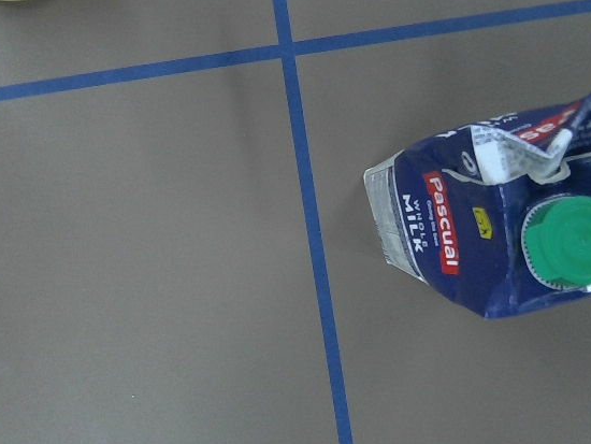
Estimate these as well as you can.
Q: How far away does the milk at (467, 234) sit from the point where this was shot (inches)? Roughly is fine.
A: Roughly 8 inches.
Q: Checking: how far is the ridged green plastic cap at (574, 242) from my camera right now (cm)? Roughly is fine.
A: About 17 centimeters from the camera.
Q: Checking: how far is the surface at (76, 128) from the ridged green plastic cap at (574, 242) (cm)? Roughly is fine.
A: 33 centimeters or so.
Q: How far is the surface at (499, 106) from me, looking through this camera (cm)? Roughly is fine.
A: About 36 centimeters from the camera.
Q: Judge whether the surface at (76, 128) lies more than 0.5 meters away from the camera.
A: No.
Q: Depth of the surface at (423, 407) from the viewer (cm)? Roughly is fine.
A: Looks like 37 centimeters.
